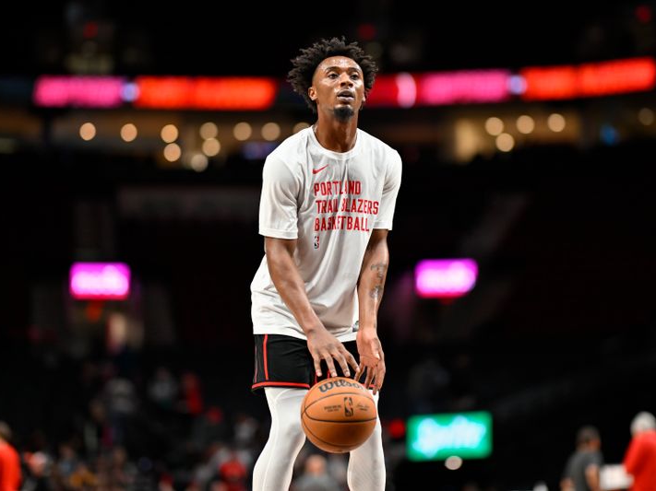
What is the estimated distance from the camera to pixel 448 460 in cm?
2024

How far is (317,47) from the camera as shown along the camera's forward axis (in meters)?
5.56

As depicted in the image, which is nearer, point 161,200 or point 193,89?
point 161,200

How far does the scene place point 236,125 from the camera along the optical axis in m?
40.3

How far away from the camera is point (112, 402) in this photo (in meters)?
19.8

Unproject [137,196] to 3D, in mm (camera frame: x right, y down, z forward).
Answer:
(-5449, -1402, 31468)

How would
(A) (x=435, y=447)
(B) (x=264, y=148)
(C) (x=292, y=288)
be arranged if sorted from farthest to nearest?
(B) (x=264, y=148) → (A) (x=435, y=447) → (C) (x=292, y=288)

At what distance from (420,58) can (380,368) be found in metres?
36.0

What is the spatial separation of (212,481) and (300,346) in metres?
11.6

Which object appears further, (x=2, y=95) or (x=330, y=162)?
(x=2, y=95)

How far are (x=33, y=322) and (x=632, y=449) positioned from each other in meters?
20.7

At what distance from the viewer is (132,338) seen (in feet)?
100

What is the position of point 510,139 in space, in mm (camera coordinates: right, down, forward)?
(6638, -3855, 39808)

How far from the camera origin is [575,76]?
3586 cm

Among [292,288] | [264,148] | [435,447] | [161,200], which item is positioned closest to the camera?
[292,288]

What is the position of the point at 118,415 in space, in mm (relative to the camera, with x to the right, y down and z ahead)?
(-3712, 3026, 19458)

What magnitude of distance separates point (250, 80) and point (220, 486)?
77.5 feet

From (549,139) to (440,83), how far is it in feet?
16.9

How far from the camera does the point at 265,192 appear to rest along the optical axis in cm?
535

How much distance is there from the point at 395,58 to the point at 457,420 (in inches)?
801

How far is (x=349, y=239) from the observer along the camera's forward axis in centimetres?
547

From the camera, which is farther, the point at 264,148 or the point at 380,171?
the point at 264,148

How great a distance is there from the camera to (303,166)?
5356mm
